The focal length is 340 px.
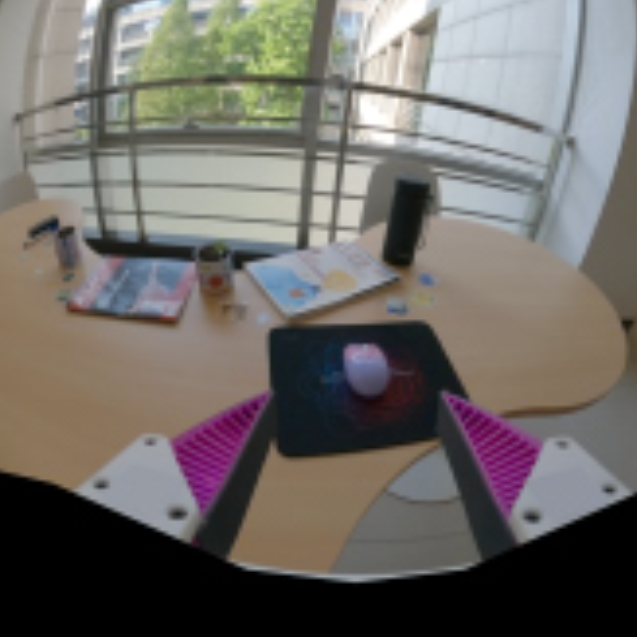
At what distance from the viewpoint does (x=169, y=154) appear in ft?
5.701

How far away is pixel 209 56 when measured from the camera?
1.373 metres

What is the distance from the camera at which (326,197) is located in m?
1.878

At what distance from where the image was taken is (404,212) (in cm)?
71.1

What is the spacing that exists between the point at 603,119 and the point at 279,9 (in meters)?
1.868

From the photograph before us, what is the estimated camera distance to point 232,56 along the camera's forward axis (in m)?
1.380

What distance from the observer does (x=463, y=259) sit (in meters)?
0.845

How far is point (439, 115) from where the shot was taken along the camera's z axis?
152.3 centimetres

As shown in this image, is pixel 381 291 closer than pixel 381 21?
Yes

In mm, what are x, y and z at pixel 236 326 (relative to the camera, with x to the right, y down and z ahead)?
(-145, 16, 595)

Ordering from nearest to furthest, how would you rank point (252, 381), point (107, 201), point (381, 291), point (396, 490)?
point (252, 381)
point (381, 291)
point (396, 490)
point (107, 201)

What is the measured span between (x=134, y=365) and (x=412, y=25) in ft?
6.744

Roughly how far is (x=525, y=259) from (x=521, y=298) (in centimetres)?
24.7

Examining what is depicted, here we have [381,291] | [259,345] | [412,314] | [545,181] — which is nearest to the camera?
[259,345]

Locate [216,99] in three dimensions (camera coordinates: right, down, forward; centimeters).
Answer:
(-60.2, -117.3, 154.7)

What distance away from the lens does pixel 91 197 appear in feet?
6.383

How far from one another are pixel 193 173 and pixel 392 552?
2100mm

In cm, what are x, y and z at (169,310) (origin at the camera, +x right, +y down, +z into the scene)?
(-27.7, -0.7, 59.4)

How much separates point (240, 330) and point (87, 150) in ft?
7.108

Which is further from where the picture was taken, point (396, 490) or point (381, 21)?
point (381, 21)

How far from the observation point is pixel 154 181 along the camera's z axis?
5.929ft

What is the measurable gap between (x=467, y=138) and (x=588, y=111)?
818 mm

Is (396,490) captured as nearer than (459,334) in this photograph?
No
